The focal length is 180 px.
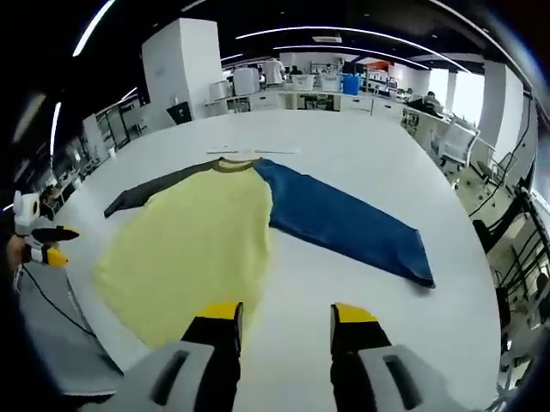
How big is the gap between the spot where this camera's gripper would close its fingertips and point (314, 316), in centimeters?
6.9

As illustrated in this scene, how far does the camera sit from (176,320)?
0.167 metres

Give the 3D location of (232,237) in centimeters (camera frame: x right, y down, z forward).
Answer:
(-7.5, 2.6, 25.6)

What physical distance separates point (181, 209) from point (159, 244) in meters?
0.087

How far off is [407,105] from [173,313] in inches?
108.23

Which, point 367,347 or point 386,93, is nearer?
point 367,347

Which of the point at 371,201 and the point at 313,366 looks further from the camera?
the point at 371,201

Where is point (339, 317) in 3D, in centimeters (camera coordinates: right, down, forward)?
(3.1, 5.4, 8.6)

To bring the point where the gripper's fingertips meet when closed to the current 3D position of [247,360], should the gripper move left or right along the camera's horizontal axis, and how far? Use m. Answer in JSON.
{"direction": "left", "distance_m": 0.048}

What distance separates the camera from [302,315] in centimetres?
17.4

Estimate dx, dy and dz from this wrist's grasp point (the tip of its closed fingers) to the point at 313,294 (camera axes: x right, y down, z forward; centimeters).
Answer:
(2.2, 3.0, 6.3)

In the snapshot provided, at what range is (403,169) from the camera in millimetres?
379

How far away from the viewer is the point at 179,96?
192.3 cm

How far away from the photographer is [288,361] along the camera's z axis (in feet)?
0.452

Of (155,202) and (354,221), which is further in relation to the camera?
(155,202)

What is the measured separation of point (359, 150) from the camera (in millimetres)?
453

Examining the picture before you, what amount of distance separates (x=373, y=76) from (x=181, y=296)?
6258 mm

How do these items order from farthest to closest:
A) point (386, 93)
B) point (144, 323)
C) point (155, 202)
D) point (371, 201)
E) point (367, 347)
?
1. point (386, 93)
2. point (155, 202)
3. point (371, 201)
4. point (144, 323)
5. point (367, 347)

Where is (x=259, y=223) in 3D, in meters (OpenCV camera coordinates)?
(-0.035, 0.006, 0.265)

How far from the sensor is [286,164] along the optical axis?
40.7 centimetres

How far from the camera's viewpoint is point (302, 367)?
0.132 meters

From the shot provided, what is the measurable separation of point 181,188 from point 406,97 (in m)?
5.631

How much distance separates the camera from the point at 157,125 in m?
1.382

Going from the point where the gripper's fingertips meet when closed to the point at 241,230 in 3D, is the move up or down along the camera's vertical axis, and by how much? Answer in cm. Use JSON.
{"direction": "up", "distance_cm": 3.9}

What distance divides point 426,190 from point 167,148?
37.25 inches

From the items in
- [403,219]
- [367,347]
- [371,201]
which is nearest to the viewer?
[367,347]

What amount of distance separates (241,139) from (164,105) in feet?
9.217
